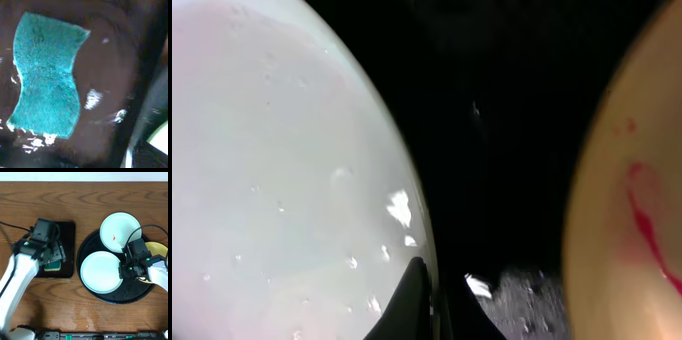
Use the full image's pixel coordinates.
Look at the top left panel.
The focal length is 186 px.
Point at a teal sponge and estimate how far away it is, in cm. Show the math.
Position in the image: (47, 75)
Edge pixels: (39, 133), (54, 19)
Apparent size = √((54 − 39)² + (133 − 19)²) = 115 px
Physical size ≈ 13.2 cm
Depth = focal length × physical size / apparent size = 186 × 13.2 / 115 = 21.3 cm
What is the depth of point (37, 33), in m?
0.203
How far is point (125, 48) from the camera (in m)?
0.216
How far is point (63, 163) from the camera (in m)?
0.225
